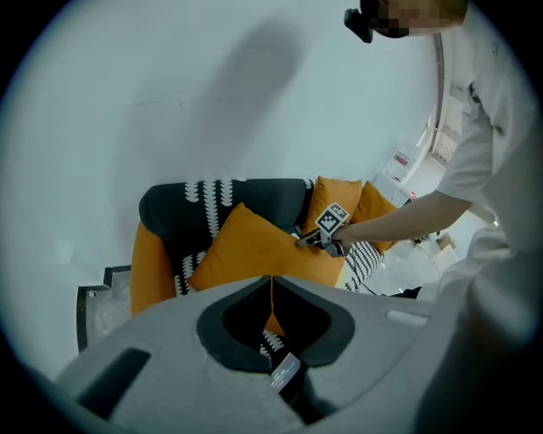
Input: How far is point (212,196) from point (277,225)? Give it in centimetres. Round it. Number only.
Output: 41
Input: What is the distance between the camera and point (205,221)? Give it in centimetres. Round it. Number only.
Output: 49
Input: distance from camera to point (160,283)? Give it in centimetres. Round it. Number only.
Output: 30
